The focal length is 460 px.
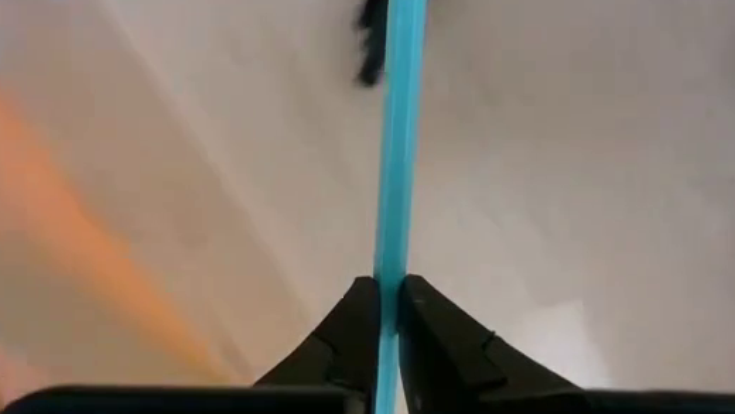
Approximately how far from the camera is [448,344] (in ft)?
0.233

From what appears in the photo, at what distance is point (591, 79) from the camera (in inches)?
4.74

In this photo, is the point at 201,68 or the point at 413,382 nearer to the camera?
the point at 413,382

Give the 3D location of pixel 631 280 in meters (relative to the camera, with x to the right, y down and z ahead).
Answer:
(0.082, 0.023, 0.145)

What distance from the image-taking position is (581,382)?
16.8cm

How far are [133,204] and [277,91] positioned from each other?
7.5 centimetres

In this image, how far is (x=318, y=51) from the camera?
129 millimetres

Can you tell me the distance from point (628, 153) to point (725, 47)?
3.1cm

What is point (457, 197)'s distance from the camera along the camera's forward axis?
0.468 feet

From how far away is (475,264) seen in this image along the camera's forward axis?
15.3 cm

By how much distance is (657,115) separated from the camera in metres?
0.121

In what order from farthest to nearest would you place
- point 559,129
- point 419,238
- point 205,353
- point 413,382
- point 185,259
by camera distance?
1. point 205,353
2. point 185,259
3. point 419,238
4. point 559,129
5. point 413,382

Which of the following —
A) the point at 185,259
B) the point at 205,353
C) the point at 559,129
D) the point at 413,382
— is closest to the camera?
the point at 413,382

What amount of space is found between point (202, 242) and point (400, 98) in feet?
0.359

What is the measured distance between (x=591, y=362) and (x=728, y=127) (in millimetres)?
87

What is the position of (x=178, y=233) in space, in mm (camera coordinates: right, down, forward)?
(-71, 10, 169)

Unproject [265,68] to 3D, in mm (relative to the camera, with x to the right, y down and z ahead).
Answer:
(-30, -41, 134)

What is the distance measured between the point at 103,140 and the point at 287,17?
8.2 cm

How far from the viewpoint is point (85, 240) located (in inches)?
7.00

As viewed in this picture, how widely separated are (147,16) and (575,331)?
17.0cm

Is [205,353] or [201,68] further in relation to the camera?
[205,353]

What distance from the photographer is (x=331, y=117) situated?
138 mm
